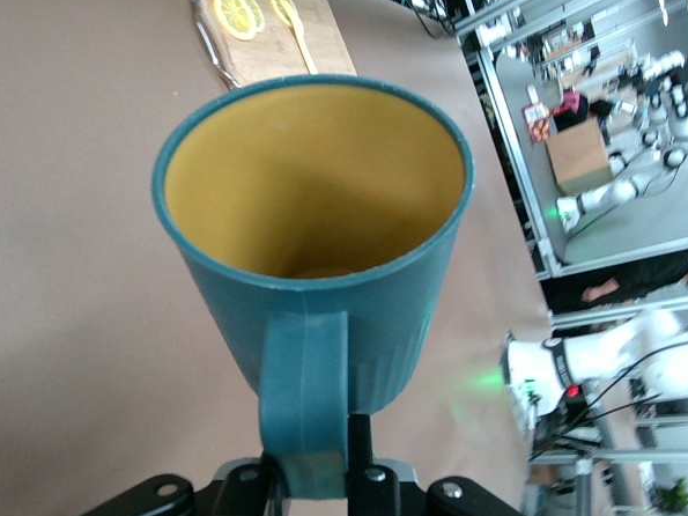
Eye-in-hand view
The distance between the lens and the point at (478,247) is 123 centimeters.
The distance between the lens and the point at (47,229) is 33 centimeters.
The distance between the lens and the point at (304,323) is 10 centimeters.
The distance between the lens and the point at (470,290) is 108 centimeters.
